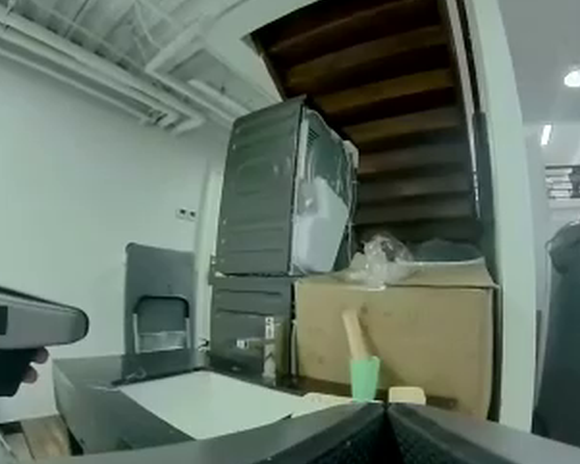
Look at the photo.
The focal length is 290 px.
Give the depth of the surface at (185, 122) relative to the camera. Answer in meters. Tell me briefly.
2.93 m.
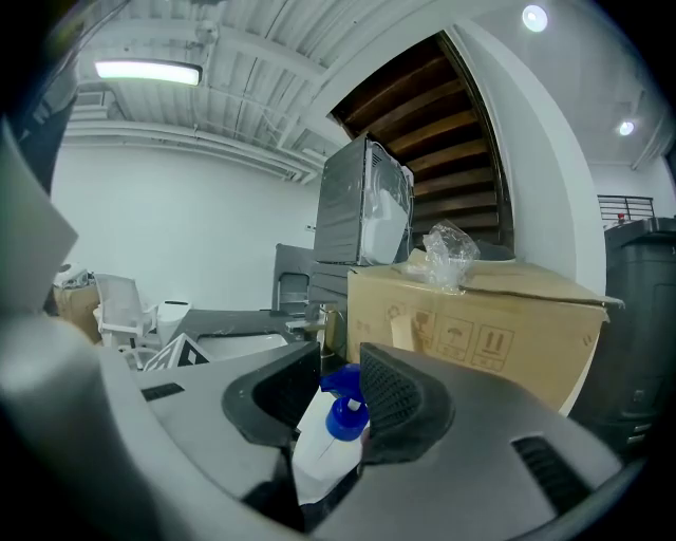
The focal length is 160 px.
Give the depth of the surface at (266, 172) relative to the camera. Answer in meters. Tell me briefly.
2.31 m.
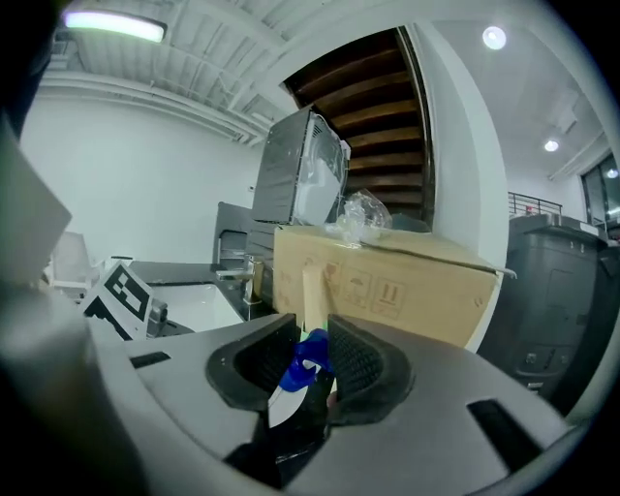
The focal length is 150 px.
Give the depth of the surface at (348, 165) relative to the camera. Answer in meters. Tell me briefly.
1.20 m.
